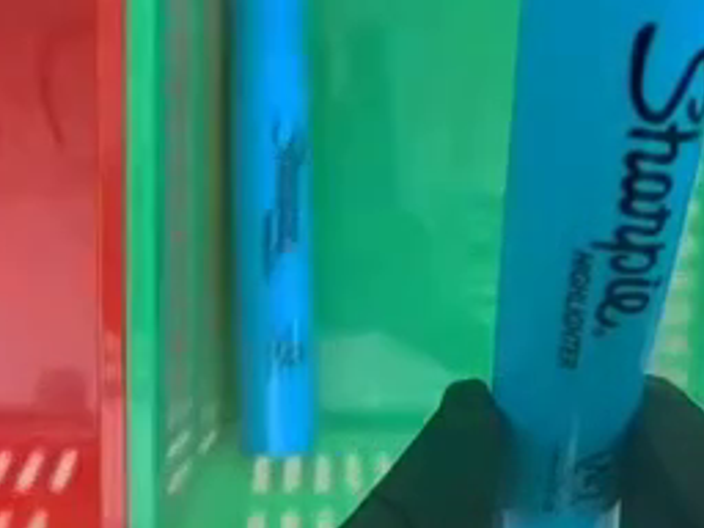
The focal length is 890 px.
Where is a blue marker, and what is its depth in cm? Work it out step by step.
Pixel: (620, 185)
Edges: (510, 173), (693, 194)
Size in the image = √((693 − 510)² + (194 − 173)²) = 184 px
Physical size ≈ 1.6 cm
Distance from the camera = focal length × physical size ÷ size in the image = 890 × 1.6 ÷ 184 = 7.7 cm
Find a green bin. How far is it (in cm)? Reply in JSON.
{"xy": [413, 97], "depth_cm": 21.3}
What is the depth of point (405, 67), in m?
0.212
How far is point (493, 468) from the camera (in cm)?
8.0
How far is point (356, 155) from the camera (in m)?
0.212
